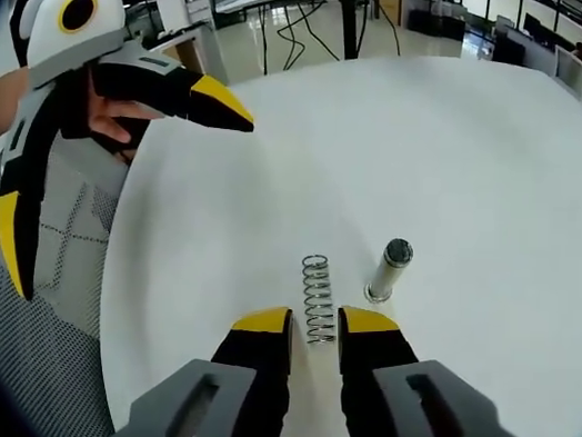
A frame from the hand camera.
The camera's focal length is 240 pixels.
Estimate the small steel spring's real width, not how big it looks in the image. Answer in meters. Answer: 0.017
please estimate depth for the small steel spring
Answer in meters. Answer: 0.131
